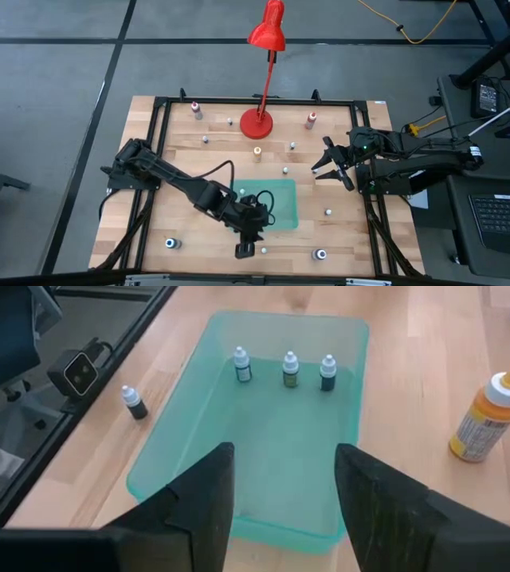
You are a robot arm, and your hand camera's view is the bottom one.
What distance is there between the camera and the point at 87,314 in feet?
6.818

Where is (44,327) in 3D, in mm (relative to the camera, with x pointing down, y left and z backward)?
(-374, 775, -1262)

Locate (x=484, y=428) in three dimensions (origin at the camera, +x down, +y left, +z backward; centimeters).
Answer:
(-0.1, -19.7, -30.5)

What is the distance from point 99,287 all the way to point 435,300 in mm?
2315

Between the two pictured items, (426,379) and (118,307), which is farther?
(118,307)

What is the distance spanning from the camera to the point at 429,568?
0.061m

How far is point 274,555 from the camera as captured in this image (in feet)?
1.033

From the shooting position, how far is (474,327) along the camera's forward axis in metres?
0.461

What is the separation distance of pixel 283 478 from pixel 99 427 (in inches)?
9.18

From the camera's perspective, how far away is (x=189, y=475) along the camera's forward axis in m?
0.084

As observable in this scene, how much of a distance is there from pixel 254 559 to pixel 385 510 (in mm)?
260

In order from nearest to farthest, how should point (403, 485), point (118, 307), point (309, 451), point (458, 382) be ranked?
point (403, 485)
point (309, 451)
point (458, 382)
point (118, 307)

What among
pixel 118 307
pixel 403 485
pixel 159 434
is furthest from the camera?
pixel 118 307

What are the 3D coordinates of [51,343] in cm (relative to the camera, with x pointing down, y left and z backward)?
(-48.7, 115.0, -193.9)

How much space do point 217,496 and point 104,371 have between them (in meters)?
0.445

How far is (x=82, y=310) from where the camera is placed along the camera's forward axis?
2112mm

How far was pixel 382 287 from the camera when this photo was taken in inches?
21.10

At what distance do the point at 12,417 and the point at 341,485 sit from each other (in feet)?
5.465

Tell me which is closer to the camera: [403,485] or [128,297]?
[403,485]

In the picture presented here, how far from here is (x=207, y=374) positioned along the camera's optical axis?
1.367ft

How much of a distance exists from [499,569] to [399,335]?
1.551 feet

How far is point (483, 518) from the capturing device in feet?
0.213

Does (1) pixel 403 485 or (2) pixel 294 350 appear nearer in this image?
(1) pixel 403 485
